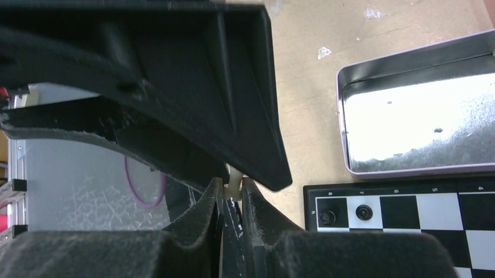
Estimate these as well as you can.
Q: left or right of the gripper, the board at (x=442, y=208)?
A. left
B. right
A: B.
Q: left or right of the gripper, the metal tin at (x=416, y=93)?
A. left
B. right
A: B.
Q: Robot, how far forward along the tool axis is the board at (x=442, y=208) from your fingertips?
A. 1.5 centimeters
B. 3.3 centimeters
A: B.
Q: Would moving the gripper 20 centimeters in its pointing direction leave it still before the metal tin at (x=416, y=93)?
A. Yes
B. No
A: B.
